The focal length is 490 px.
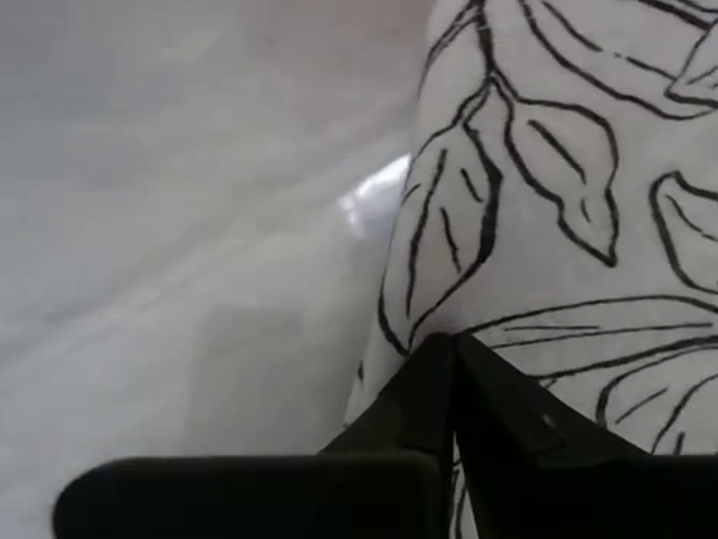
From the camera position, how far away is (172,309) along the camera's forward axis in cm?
12.1

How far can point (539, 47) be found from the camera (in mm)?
113

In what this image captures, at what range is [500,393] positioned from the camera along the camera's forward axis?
0.241 feet

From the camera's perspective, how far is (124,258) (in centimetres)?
11.8

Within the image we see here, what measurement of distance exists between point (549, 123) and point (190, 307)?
0.097 meters

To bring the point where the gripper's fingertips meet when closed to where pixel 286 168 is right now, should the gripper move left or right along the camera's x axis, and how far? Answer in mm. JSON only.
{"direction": "left", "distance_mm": 37}

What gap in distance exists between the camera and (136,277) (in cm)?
11.8

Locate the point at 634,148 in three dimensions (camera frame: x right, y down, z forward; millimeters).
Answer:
(67, -29, 111)

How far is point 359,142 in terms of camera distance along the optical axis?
0.372ft

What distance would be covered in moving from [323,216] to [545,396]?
6.5 centimetres

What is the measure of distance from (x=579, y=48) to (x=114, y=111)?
0.368ft

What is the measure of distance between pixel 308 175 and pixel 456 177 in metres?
0.035

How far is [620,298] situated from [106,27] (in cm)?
13.8

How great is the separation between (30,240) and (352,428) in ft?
0.327

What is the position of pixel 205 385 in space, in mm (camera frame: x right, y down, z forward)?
(-36, 27, 118)

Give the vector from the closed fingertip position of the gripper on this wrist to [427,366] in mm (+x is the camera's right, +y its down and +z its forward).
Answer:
(-8, -3, -22)

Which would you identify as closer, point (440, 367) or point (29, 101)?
point (440, 367)

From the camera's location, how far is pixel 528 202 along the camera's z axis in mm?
112

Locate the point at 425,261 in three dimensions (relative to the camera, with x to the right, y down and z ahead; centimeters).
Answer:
(1.6, -0.2, 11.3)

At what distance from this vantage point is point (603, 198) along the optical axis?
11.1cm

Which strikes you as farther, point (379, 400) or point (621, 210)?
point (621, 210)

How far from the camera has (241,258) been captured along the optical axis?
0.117m

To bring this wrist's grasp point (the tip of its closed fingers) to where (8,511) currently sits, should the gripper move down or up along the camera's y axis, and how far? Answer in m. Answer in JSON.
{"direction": "down", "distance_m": 0.039}

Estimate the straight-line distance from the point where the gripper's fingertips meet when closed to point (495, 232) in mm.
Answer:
32

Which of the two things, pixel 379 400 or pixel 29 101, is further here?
pixel 29 101
